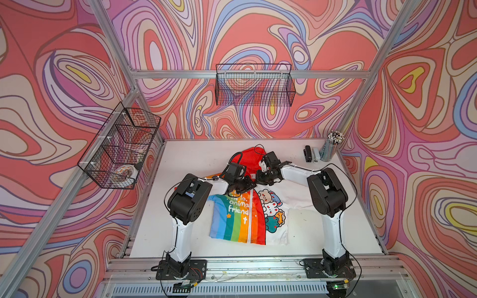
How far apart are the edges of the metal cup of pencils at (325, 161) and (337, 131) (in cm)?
19.8
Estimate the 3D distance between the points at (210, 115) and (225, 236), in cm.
69.7
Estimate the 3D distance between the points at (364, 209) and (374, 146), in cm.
33.6
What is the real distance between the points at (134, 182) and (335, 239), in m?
0.735
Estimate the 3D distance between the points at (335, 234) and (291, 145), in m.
0.678
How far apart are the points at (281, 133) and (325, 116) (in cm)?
28.3
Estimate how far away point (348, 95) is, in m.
1.028
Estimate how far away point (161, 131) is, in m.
1.204
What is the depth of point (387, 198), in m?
0.825
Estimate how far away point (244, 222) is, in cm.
86.4
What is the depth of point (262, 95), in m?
1.031
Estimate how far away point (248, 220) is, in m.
0.865
